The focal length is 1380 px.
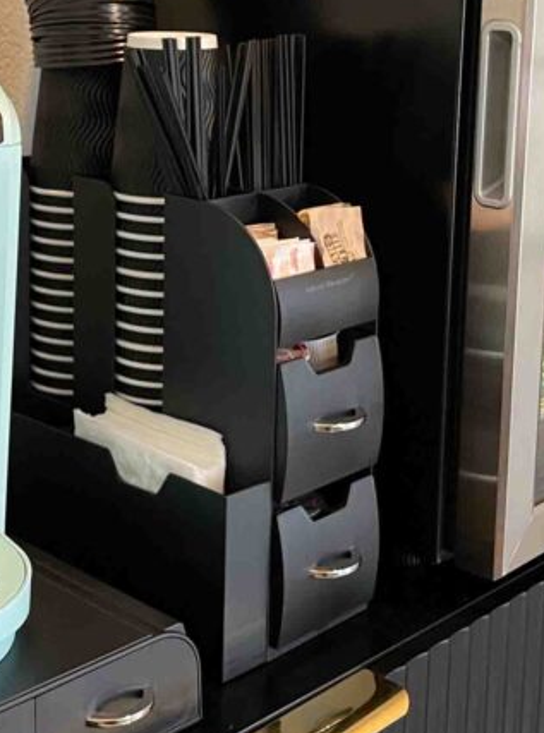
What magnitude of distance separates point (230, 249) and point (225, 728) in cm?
36

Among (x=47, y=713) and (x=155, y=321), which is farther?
(x=155, y=321)

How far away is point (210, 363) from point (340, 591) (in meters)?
0.22

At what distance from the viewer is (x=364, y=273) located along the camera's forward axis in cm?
114

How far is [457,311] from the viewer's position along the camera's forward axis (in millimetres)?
1212

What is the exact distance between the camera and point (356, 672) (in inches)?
44.7

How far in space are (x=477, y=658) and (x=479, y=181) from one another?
415mm

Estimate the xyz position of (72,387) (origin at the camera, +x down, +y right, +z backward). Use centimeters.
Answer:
(2, -18, -127)

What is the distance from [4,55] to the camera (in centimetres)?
142

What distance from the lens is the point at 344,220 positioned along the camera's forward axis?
115cm

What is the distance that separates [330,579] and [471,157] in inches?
14.6

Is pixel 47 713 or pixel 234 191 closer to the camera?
pixel 47 713

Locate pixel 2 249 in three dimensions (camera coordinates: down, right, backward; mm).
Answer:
(-86, -197, -1010)

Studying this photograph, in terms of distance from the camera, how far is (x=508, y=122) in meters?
1.14

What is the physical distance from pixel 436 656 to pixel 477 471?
164mm

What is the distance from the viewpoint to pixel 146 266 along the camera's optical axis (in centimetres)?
116

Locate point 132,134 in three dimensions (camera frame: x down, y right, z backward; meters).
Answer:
(-0.19, -0.12, -1.13)

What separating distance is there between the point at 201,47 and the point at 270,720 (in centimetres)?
52

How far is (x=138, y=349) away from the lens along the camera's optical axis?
1180 mm

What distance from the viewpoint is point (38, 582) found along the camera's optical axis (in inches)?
42.4
